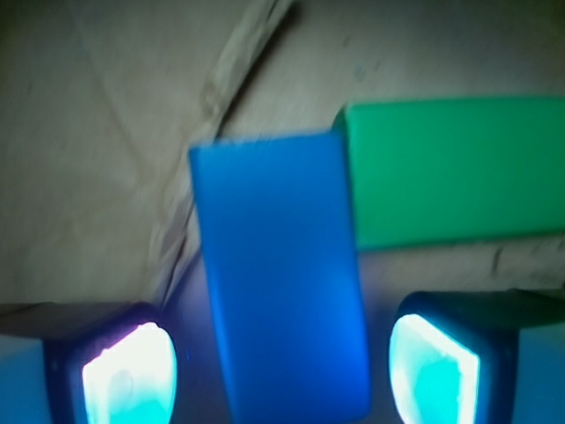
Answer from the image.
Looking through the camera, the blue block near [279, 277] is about 6.9 centimetres away.
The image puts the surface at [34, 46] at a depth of 8.6 centimetres.
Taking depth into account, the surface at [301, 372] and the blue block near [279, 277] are 2.3 centimetres apart.
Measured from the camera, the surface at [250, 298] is 6.9 centimetres away.
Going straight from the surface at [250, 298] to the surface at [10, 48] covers 11.2 centimetres.
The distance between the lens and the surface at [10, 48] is 8.6 centimetres.
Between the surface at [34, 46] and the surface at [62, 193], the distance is 5.0 centimetres.
